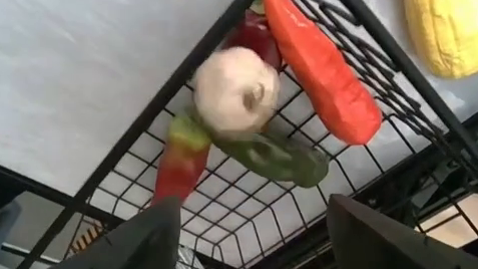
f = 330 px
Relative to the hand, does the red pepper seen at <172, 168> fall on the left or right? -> left
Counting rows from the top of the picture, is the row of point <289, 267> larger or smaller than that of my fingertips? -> larger
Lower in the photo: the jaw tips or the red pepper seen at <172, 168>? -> the jaw tips
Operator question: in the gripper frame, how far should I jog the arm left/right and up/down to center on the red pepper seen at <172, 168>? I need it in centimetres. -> left: 5.3 cm, down: 4.9 cm
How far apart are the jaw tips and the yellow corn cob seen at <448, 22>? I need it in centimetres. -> 18.5 cm
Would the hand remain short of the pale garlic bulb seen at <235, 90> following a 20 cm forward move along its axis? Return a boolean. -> false
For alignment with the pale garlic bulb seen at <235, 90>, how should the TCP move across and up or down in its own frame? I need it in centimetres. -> left: 0.4 cm, up: 2.4 cm
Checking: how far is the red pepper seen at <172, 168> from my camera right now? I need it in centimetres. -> 26.7 cm
